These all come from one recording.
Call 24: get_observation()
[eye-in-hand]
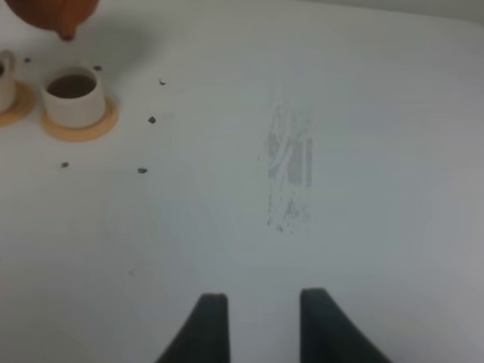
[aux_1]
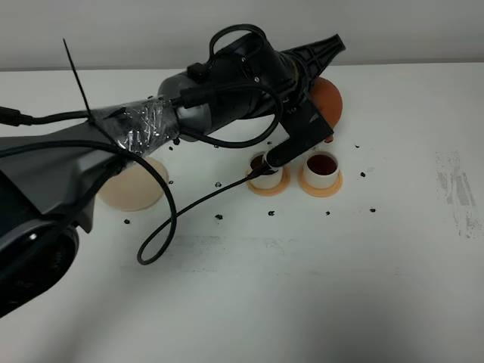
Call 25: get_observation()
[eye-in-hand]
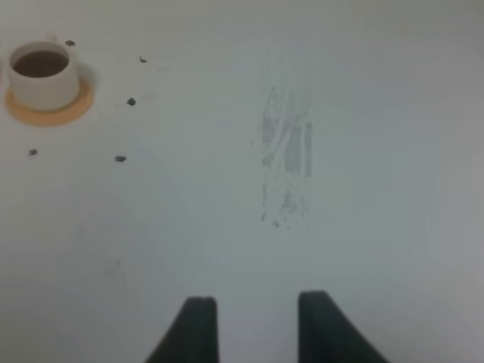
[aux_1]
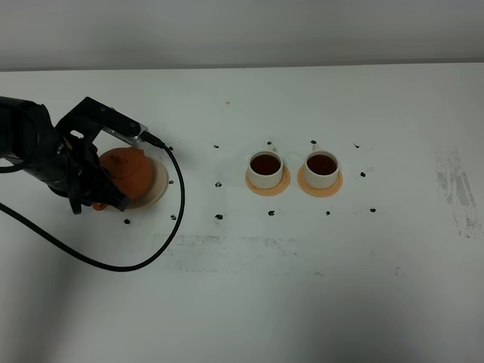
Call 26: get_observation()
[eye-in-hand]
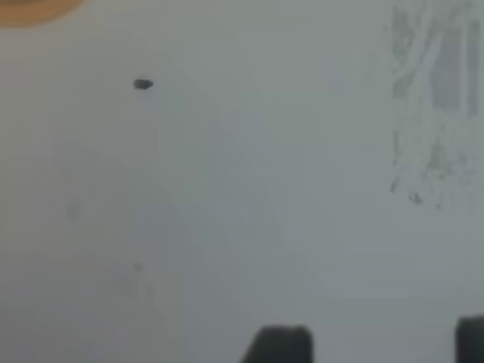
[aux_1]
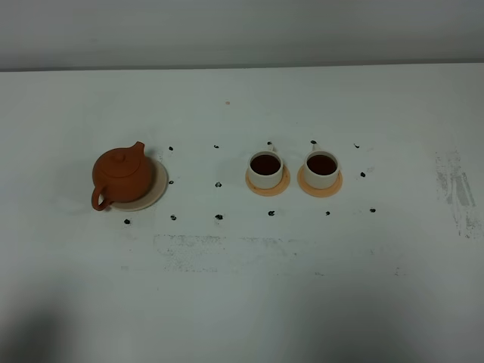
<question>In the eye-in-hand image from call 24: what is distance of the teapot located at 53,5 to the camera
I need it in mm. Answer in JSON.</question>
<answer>{"estimate_mm": 413}</answer>
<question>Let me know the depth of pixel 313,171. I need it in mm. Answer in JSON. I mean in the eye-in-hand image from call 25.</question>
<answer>{"estimate_mm": 480}</answer>
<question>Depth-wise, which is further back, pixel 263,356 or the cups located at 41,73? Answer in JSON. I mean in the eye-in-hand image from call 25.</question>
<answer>{"estimate": "cups located at 41,73"}</answer>
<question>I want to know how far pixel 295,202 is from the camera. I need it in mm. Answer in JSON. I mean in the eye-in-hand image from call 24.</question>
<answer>{"estimate_mm": 460}</answer>
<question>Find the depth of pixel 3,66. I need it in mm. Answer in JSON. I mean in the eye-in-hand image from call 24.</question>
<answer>{"estimate_mm": 499}</answer>
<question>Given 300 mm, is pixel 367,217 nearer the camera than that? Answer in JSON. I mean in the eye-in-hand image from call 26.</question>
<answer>{"estimate": false}</answer>
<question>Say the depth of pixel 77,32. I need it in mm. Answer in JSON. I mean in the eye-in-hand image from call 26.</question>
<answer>{"estimate_mm": 500}</answer>
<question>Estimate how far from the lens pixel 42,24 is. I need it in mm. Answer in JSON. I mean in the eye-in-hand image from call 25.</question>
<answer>{"estimate_mm": 580}</answer>
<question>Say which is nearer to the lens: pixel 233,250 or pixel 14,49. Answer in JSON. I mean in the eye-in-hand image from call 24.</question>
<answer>{"estimate": "pixel 233,250"}</answer>
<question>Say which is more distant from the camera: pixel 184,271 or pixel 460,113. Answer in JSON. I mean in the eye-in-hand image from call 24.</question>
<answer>{"estimate": "pixel 460,113"}</answer>
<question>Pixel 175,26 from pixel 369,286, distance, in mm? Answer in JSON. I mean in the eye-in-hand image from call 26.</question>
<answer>{"estimate_mm": 175}</answer>
